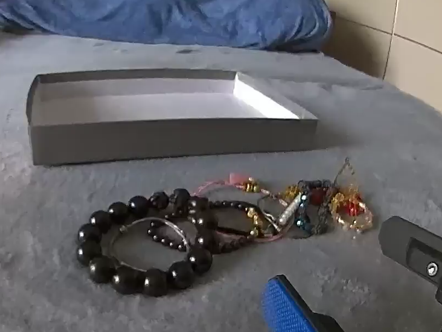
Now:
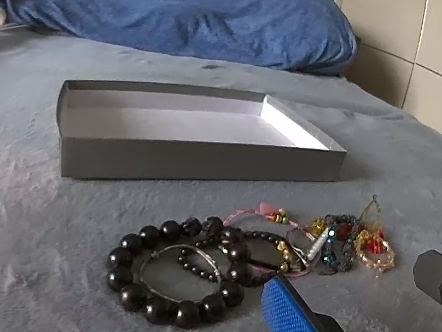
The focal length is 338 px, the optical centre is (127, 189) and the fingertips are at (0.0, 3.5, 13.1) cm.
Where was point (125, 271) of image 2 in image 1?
[93, 246]
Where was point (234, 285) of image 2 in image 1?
[202, 252]
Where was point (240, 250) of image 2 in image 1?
[208, 218]
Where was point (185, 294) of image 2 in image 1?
[154, 264]
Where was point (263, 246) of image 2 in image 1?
[233, 215]
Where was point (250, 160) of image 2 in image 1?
[221, 134]
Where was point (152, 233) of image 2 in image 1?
[121, 209]
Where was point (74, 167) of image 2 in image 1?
[45, 154]
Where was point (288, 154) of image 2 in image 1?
[259, 126]
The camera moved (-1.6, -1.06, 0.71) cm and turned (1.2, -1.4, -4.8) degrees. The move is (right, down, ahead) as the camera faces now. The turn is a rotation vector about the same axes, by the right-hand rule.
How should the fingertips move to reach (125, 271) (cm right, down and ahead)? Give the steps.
In image 1: (93, 246)
Lens distortion: small
Without the rotation = (93, 246) rotated by (-1.2, 1.4, 4.8) degrees = (96, 250)
Shift in x = 96 - 125 = -29 px
Pixels from centre = 96 - 127 = -31 px
Depth = (focal length * move right - pixels from centre * move ahead) / shift = (338 * (-1.6) - (-31) * 0.71) / (-29) = (-540.8 - (-22.01)) / (-29) = -518.79 / (-29) = 17.9 cm
Right of the camera ~ -0.2 cm
Down from the camera ~ 4.5 cm
Offset = (right, down, depth) - fingertips = (-0.2, 4.5, 17.9) - (0.0, 3.5, 13.1) = (-0.2, 1.0, 4.8) cm
Between the fingers? no
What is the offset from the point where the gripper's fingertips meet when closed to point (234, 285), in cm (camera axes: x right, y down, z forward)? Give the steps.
In image 1: (202, 252)
Lens distortion: too large to triangulate
Estimated depth ~ 17.2 cm
Right of the camera ~ 5.8 cm
Down from the camera ~ 5.2 cm
Offset = (right, down, depth) - fingertips = (5.8, 5.2, 17.2) - (0.0, 3.5, 13.1) = (5.8, 1.7, 4.1) cm
Between the fingers? no
